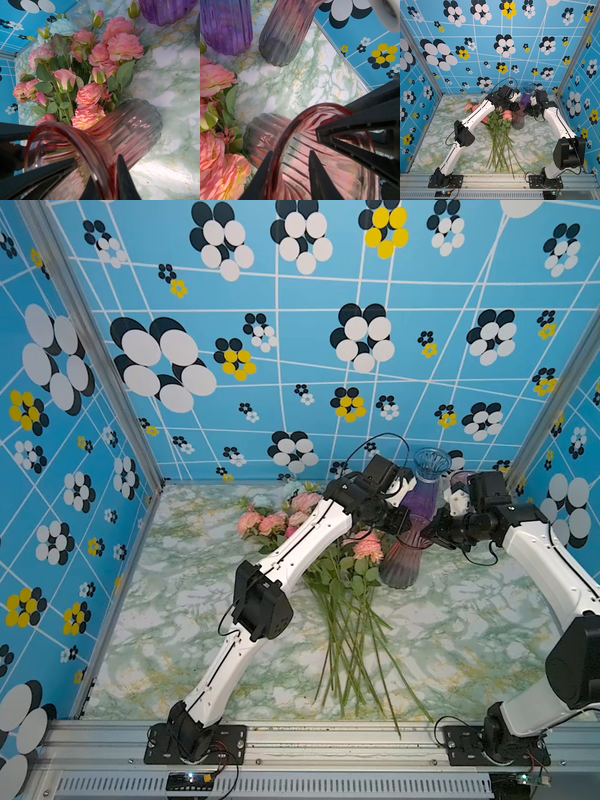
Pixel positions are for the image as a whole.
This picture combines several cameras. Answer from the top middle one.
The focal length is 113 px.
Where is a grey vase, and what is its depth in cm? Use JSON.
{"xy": [284, 35], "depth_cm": 23.1}
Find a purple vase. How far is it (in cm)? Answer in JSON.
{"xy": [224, 25], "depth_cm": 20.6}
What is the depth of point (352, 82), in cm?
43.2
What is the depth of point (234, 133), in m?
0.20
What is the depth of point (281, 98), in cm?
30.9
